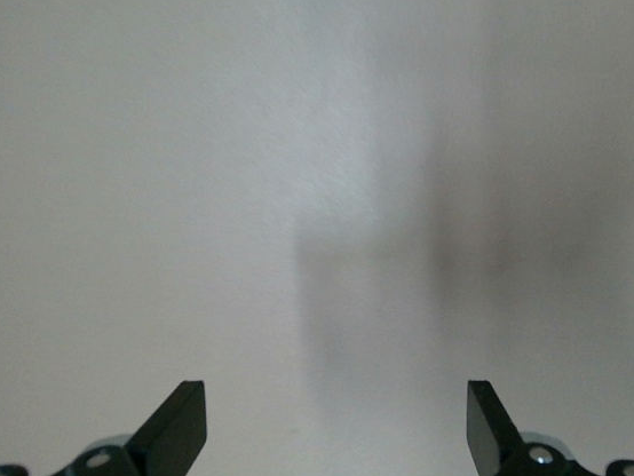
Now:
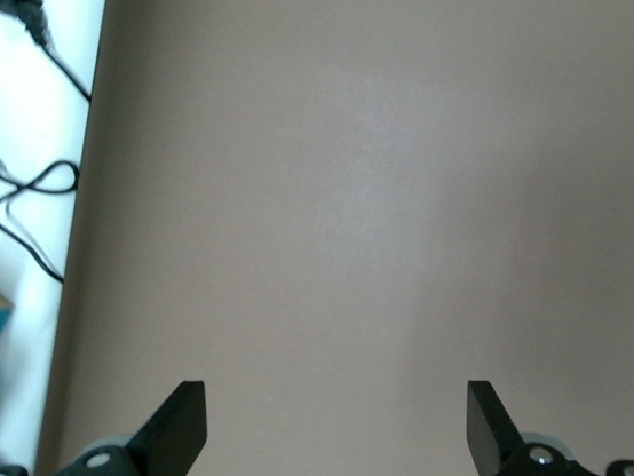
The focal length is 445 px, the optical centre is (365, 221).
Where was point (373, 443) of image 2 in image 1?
out of view
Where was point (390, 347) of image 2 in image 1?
[356, 373]
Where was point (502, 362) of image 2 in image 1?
[556, 351]
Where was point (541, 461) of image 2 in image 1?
on the gripper
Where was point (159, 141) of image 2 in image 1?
out of view
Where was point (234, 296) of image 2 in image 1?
[68, 353]
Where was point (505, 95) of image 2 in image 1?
out of view
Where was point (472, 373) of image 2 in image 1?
[507, 384]
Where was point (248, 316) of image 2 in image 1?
[102, 380]
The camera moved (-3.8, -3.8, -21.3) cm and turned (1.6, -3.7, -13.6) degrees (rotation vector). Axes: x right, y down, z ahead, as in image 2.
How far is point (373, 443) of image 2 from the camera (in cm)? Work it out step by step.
Match in image 1: out of view, so can't triangulate
Estimated depth ≈ 48.5 cm
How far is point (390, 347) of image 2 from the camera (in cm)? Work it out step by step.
Match in image 1: (356, 373)
Lens distortion: small
Corrected for the turn = (356, 373) rotated by (-1.6, 3.7, 13.6) degrees = (347, 384)
Shift in x = 347 - 390 = -43 px
Pixels from centre = 347 - 365 = -18 px
Depth = (focal length × move right - pixels from centre × move ahead) / shift = (445 × (-3.8) - (-18) × (-21.3)) / (-43) = (-1691 - 383.4) / (-43) = -2074.4 / (-43) = 48.2 cm
